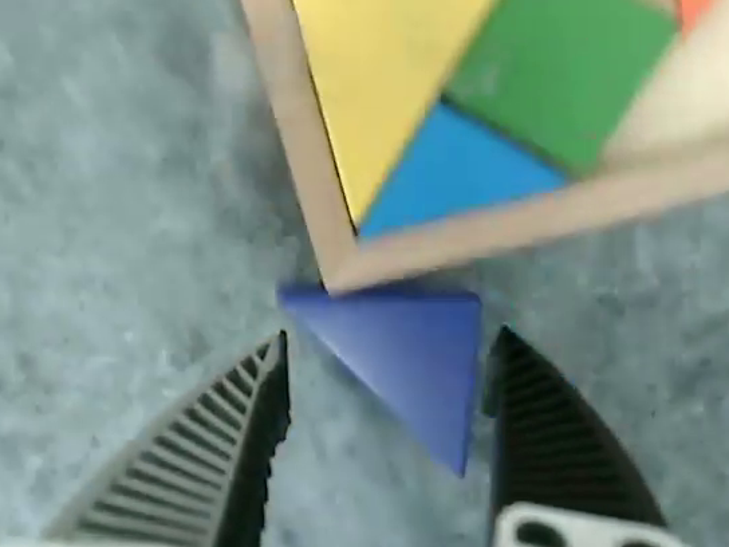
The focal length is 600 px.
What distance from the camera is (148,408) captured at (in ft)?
0.510

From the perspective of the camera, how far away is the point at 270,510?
0.162 m

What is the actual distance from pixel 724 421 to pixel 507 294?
0.215ft

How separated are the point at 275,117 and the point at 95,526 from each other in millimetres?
86

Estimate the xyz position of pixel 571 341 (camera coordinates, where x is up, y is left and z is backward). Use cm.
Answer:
(-1.7, -5.1, -15.0)

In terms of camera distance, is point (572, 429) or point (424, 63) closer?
point (572, 429)

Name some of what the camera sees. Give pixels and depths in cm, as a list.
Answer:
- tray (284, 119): 13.0 cm

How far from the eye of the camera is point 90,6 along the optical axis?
134 mm

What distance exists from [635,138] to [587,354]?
0.053 meters

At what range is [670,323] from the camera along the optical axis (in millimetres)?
149

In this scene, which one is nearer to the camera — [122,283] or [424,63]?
[424,63]

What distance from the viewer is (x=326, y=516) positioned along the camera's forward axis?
0.162 meters

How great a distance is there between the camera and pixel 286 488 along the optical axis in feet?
0.526

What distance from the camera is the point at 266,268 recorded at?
0.146 m

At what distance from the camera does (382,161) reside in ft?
0.430

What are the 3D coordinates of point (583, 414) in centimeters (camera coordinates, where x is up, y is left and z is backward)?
(-2.4, -3.6, -10.2)

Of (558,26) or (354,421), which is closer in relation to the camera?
(558,26)

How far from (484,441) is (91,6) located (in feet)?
0.457
